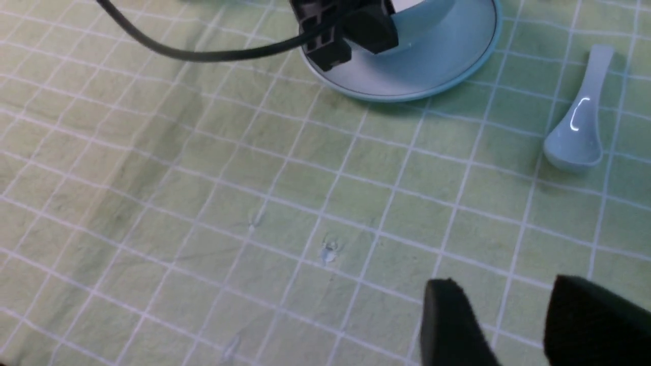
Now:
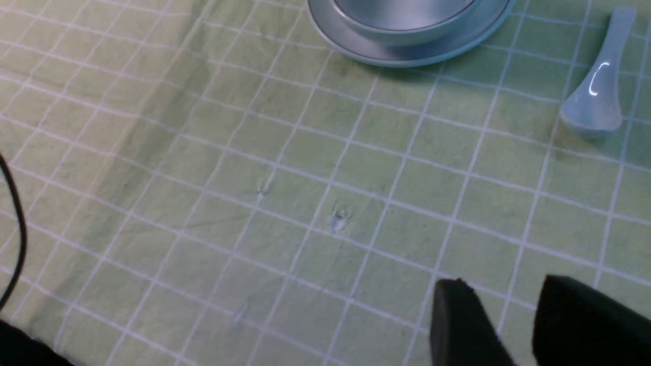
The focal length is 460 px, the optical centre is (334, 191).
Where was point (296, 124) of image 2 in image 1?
[287, 156]
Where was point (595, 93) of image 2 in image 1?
[576, 128]
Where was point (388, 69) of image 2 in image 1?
[377, 104]
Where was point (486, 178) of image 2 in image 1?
[474, 210]
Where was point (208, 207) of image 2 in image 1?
[199, 239]
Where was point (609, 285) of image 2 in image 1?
hidden
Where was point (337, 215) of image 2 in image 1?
[328, 247]
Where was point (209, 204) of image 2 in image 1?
[201, 236]
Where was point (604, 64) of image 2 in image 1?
[585, 99]
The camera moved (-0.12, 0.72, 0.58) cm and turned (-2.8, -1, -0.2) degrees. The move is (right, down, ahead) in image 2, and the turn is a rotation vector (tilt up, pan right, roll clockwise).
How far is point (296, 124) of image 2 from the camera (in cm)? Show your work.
Same point in image 1: (287, 156)
Lens distortion: small
Without the rotation = (287, 156) rotated by (2.8, 1, 0.2) degrees = (295, 133)
Shift in y = 133 - 124 = 9 px, too small to triangulate
Depth by eye ≈ 38.4 cm
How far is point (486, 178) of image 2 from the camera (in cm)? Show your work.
Same point in image 1: (474, 210)
Lens distortion: small
Without the rotation = (474, 210) rotated by (2.8, 1, 0.2) degrees = (483, 188)
Shift in y = 188 - 178 = 10 px
Pixels from centre = 188 - 191 = -3 px
Depth = (focal length · move down - pixels from centre · move ahead) / shift = (460 · 0.72 - (-3) · 0.58) / 10 = (331.2 - (-1.74)) / 10 = 332.94 / 10 = 33.3 cm
